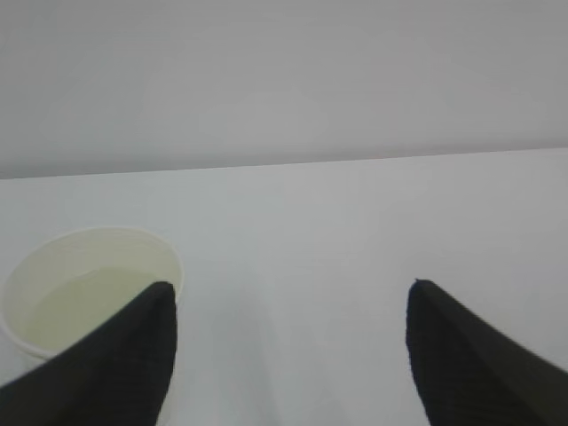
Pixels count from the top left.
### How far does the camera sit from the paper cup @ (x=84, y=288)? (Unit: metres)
0.195 metres

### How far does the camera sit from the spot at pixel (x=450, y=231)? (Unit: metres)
0.369 metres

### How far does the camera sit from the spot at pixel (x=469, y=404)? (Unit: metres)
0.082 metres

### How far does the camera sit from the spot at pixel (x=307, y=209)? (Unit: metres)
0.377 metres

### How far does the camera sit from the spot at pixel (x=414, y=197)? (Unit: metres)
0.411 metres

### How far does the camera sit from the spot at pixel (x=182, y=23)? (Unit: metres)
0.355 metres

